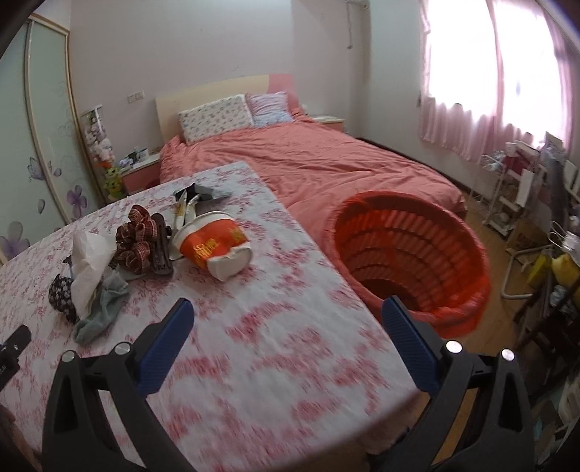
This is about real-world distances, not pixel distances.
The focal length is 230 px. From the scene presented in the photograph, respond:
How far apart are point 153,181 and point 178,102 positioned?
81.6 cm

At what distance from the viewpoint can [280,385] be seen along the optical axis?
16.1 cm

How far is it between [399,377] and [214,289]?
215mm

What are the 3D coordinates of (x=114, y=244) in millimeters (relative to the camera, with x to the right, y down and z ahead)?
(-248, 11, 251)

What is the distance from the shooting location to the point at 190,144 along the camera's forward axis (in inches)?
69.69

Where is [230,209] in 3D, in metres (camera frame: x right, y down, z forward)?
(-0.102, -0.045, 0.379)

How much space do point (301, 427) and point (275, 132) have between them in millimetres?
1960

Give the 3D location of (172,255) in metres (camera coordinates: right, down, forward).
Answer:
(-0.165, 0.026, 0.289)

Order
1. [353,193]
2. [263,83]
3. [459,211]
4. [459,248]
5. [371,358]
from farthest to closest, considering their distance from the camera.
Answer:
[263,83] > [459,211] > [353,193] > [459,248] > [371,358]

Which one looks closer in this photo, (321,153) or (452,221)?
(452,221)

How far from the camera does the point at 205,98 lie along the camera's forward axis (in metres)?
1.832

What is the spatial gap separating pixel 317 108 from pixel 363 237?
2657 millimetres

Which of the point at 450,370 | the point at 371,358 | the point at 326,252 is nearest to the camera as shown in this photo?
the point at 450,370

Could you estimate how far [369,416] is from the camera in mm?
132

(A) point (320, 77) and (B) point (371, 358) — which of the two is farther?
(A) point (320, 77)

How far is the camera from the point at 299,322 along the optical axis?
21.0 centimetres

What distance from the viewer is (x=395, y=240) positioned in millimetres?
449

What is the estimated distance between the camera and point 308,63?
84.27 inches

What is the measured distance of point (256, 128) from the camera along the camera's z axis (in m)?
1.958

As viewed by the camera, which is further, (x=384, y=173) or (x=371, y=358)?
(x=384, y=173)

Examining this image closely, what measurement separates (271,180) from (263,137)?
0.875 m

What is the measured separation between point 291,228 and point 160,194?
34.0cm

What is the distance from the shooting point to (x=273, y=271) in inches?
10.41
